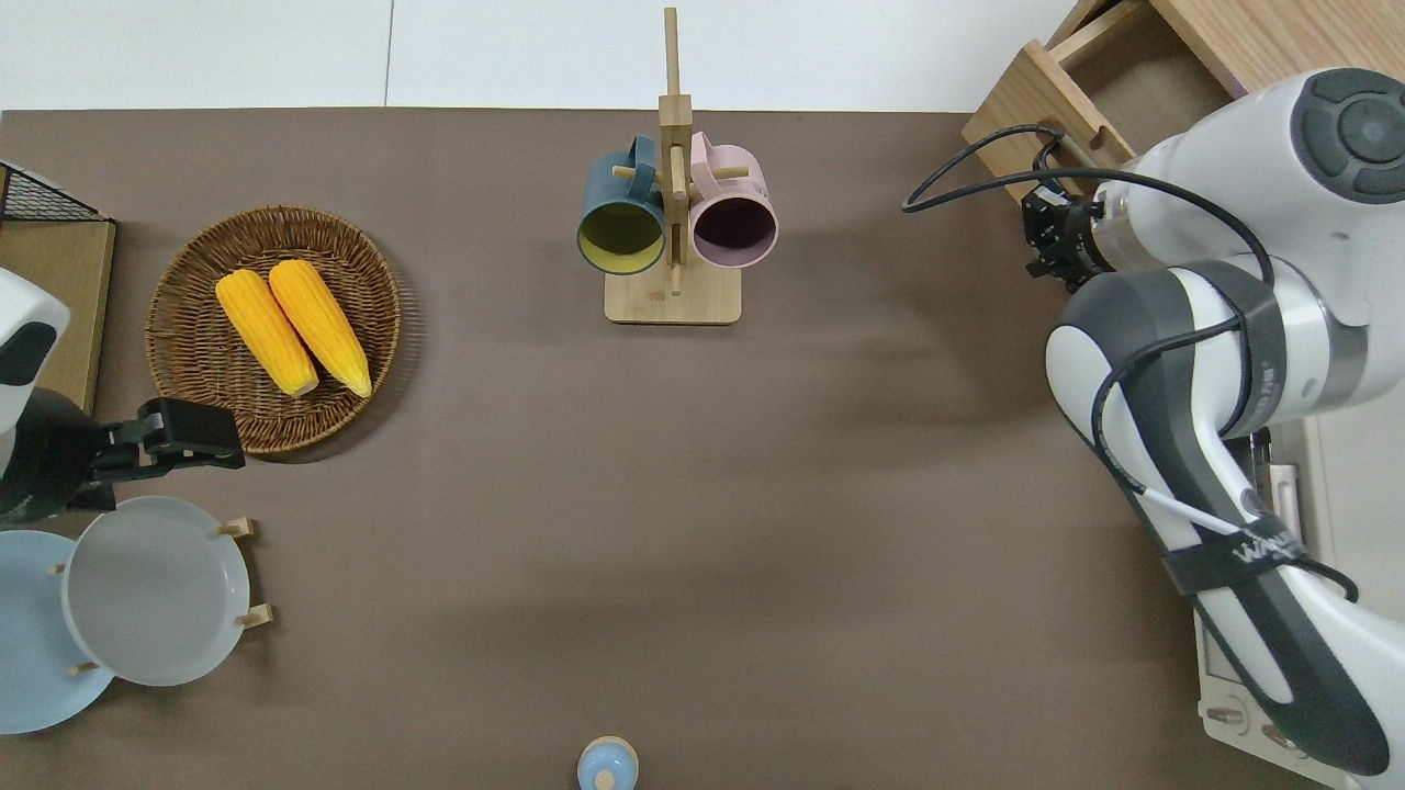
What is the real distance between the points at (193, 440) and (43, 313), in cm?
11.2
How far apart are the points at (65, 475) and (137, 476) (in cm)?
5.8
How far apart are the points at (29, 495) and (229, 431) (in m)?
0.109
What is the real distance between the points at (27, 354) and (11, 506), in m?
0.082
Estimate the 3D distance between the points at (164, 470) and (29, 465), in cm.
8.7
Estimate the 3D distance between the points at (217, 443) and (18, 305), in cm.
13.6
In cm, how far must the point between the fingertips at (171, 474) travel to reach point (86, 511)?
5.1
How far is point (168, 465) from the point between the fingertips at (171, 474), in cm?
7.7
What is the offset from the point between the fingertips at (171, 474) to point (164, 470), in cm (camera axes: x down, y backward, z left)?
-1.0, 6.6, -4.1
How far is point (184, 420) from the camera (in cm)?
43.9
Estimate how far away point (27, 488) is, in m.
0.373
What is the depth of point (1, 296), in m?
0.343
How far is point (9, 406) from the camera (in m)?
0.346
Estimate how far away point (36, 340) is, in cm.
34.9
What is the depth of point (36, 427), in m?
0.374
